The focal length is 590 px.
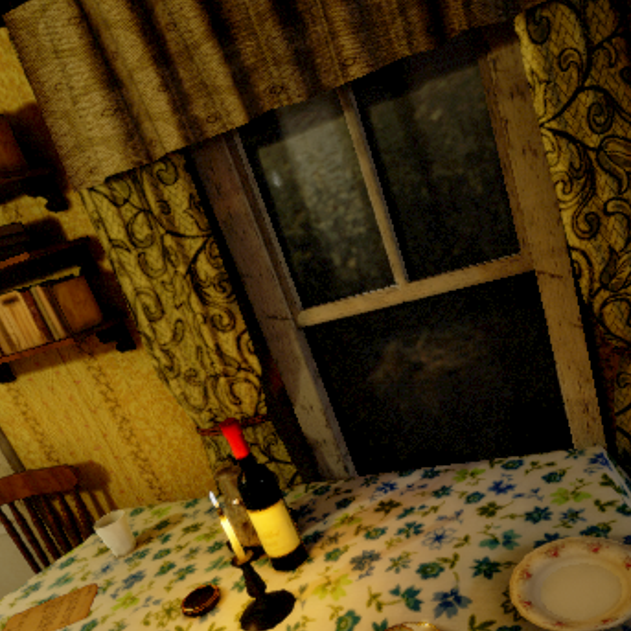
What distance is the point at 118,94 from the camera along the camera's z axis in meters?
1.88

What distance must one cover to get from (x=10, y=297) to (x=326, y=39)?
1.42 meters

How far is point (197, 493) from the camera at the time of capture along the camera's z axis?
8.40 ft

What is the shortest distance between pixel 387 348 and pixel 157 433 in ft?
3.57

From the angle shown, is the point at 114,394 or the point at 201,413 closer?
the point at 201,413

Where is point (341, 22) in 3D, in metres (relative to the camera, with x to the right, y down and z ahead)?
(0.08, -0.71, 1.58)

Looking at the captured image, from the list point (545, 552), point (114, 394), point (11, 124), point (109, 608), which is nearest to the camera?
point (545, 552)

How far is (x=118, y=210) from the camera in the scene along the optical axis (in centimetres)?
204

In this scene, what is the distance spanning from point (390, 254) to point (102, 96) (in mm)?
943

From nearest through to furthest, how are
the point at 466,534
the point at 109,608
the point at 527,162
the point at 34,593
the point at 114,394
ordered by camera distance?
the point at 466,534 → the point at 527,162 → the point at 109,608 → the point at 34,593 → the point at 114,394

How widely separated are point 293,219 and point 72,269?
0.92m

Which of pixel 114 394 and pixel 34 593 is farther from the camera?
pixel 114 394

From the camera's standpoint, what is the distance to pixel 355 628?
131 centimetres

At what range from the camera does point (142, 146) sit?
1905 millimetres

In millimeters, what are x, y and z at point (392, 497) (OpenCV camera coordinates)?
(252, 590, 1821)

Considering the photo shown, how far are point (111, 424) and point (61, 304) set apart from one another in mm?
661

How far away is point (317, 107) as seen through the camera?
1930mm

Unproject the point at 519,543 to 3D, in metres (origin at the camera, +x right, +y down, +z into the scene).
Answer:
(0.52, 0.58, 1.38)

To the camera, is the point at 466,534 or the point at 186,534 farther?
the point at 186,534

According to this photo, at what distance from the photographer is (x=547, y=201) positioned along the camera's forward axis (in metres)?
1.66

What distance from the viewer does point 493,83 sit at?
5.44 ft

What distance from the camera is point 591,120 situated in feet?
4.70

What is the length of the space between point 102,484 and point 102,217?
4.37 feet
